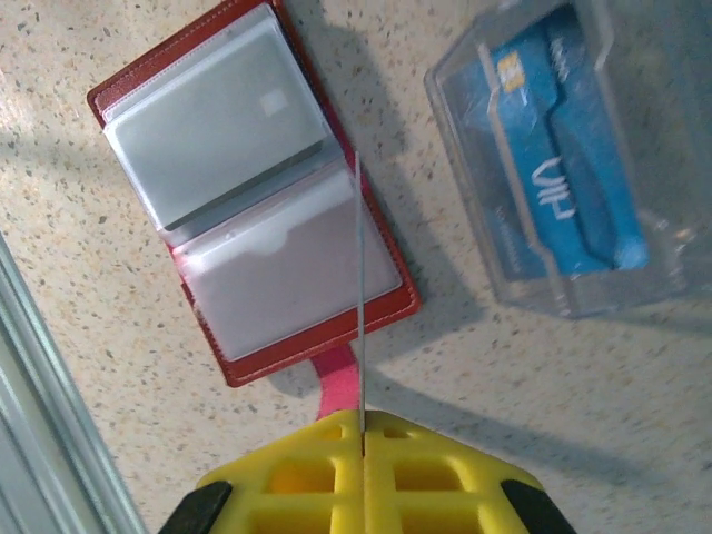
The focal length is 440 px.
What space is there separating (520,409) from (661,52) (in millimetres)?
156

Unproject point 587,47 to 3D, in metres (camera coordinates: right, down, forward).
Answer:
(0.069, -0.067, 0.128)

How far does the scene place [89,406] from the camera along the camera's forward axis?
245 mm

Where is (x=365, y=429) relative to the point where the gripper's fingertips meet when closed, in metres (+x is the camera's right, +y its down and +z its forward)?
(0.000, -0.006, -0.014)

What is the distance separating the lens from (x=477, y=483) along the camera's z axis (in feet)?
0.202

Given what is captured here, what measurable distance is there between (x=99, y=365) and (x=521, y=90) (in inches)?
9.69

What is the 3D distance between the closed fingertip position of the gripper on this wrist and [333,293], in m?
0.108

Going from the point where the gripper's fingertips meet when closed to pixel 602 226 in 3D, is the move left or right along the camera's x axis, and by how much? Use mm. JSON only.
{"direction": "right", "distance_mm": 79}

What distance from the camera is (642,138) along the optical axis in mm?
170

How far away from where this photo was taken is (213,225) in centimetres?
20.0

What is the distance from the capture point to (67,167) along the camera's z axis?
0.221 meters

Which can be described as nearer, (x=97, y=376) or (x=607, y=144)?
(x=607, y=144)

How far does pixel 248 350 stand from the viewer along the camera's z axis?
20.9cm

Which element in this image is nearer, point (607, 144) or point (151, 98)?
point (607, 144)

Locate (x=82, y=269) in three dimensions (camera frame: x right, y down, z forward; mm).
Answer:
(-146, -1, 230)

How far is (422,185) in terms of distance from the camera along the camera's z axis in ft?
0.623

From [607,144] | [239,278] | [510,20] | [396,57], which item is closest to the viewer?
[607,144]

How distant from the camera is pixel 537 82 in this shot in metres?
0.143

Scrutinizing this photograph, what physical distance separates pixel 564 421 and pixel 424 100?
15.5 centimetres

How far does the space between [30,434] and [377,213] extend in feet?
0.777

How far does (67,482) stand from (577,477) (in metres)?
0.278

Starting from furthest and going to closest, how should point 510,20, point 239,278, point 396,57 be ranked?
1. point 239,278
2. point 396,57
3. point 510,20

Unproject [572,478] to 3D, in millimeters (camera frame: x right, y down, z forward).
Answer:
(99, 96, 200)

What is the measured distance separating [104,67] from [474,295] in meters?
0.206

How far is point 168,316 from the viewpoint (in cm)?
22.5

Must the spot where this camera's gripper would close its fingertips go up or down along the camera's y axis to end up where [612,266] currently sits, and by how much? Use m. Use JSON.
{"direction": "up", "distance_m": 0.036}
